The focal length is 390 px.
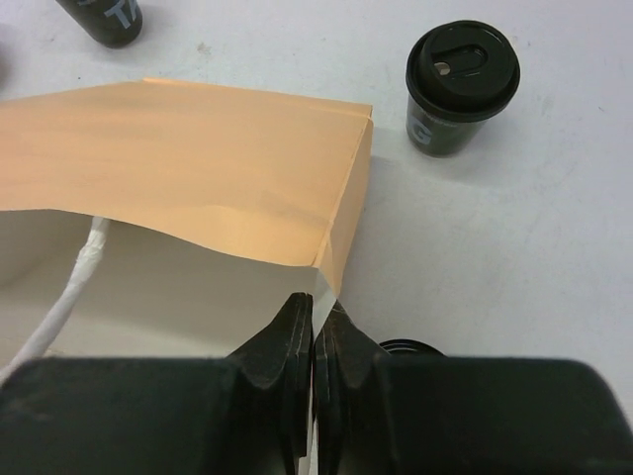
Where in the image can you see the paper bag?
[198,169]

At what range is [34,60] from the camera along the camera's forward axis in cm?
46.3

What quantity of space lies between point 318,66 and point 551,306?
33.6 centimetres

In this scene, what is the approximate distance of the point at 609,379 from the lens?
0.32 m

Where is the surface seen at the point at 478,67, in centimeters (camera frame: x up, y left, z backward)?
(12.9, -12.5, -29.5)

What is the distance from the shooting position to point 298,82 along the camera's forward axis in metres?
0.43

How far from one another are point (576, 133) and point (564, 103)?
3.6cm

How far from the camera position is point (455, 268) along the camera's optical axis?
35.3cm

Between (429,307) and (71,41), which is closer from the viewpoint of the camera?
(429,307)

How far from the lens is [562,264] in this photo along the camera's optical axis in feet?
1.14

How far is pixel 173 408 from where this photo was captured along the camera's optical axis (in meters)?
0.03

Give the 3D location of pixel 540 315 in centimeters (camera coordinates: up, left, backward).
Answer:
(-6.9, -19.7, -33.6)

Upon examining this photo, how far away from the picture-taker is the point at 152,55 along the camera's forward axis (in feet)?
1.49

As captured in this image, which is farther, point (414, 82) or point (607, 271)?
point (607, 271)

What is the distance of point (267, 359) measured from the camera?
0.270 feet

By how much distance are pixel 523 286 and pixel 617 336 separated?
0.08 m

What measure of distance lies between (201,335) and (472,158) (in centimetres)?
30.6

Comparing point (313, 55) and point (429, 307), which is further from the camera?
point (313, 55)
